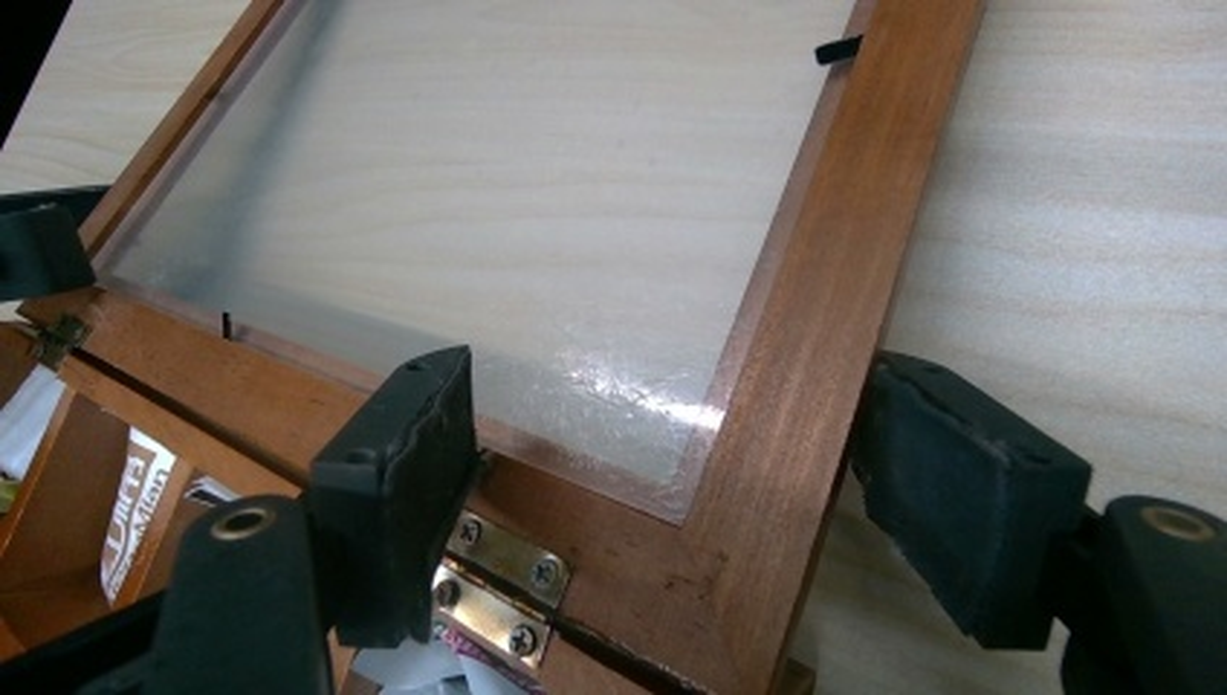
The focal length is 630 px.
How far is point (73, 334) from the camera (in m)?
0.18
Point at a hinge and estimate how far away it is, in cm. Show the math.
Location: (499, 577)
Edge pixels: (478, 634), (524, 543)
Size in the image = √((524 − 478)² + (634 − 543)²) = 102 px
True size ≈ 1.5 cm
Distance from the camera = focal length × true size ÷ size in the image = 630 × 1.5 ÷ 102 = 9.3 cm
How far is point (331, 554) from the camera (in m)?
0.07
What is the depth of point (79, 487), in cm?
17.2
